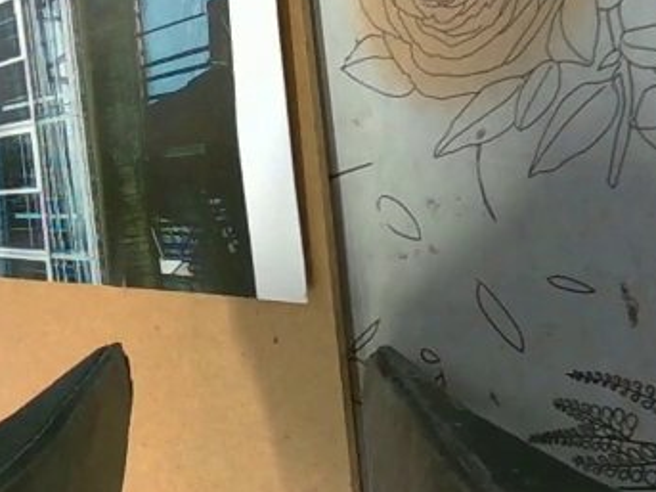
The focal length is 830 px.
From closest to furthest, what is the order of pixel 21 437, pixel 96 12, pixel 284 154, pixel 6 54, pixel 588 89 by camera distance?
1. pixel 21 437
2. pixel 588 89
3. pixel 284 154
4. pixel 96 12
5. pixel 6 54

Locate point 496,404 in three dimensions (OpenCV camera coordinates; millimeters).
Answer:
(27, 26, 139)

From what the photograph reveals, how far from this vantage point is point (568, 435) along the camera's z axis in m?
0.131

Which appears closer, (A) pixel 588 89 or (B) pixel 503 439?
(B) pixel 503 439

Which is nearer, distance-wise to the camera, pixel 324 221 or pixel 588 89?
pixel 588 89

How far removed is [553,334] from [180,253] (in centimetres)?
8.7

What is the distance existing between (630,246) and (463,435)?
0.133 ft

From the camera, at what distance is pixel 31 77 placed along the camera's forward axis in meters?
0.217

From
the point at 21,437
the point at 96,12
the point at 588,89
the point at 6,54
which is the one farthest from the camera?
the point at 6,54

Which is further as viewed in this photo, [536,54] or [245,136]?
[245,136]

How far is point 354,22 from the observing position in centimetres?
14.7

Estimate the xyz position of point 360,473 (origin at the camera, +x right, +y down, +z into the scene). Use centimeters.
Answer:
(0.6, 4.4, 16.1)

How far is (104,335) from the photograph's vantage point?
0.212 metres

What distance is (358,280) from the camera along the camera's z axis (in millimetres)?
155

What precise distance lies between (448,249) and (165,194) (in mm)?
72

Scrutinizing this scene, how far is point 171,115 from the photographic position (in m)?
0.178

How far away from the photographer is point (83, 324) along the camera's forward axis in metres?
0.218

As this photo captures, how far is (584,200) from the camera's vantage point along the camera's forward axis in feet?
0.408

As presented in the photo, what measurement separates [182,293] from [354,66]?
6.8 centimetres

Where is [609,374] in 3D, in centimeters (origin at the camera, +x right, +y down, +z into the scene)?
(4.1, 1.9, 12.5)

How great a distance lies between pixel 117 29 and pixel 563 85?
0.108 metres

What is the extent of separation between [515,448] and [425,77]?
0.066 metres

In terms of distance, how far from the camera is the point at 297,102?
0.513 feet
